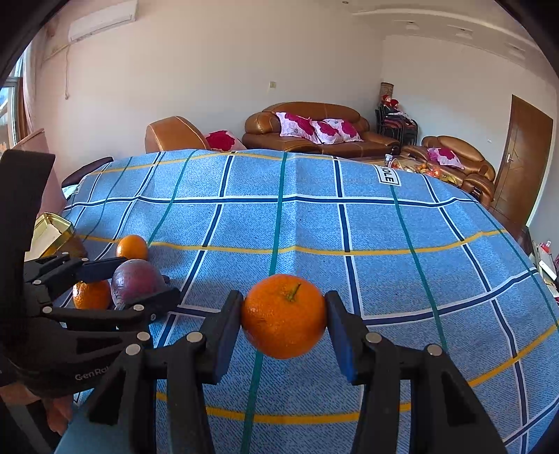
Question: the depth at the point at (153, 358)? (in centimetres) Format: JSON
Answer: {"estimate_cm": 6.3}

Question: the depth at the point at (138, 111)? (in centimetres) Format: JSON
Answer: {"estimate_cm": 159.0}

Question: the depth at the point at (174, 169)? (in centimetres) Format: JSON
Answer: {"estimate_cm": 29.9}

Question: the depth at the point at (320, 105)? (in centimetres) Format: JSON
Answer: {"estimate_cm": 251.6}

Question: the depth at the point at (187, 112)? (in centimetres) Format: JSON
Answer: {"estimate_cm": 192.0}

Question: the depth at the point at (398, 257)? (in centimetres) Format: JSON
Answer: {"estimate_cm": 20.4}

